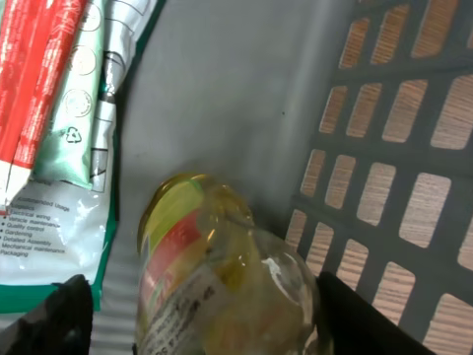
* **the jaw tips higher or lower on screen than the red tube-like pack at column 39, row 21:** lower
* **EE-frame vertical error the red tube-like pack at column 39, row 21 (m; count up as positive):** +0.073
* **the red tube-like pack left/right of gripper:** left
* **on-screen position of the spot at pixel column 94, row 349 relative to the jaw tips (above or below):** below
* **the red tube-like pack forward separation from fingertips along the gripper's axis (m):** 0.074
